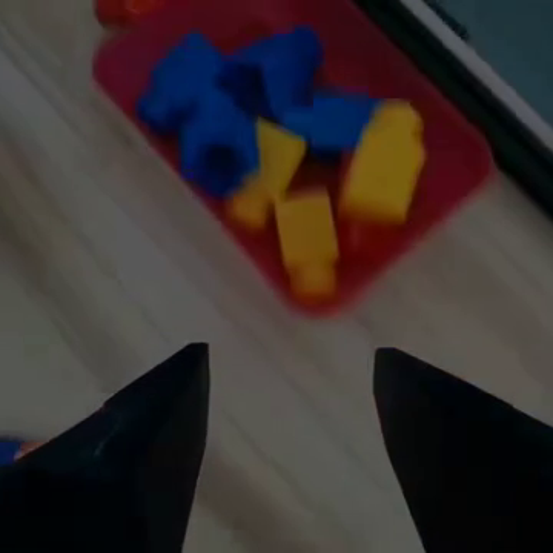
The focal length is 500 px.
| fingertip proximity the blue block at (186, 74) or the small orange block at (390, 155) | The small orange block. |
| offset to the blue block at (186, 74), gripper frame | 4.8 cm to the left, then 6.5 cm up, then 21.7 cm forward. |
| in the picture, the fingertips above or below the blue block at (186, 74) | Below. |
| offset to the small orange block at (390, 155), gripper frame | 5.8 cm to the right, then 2.6 cm up, then 15.6 cm forward. |
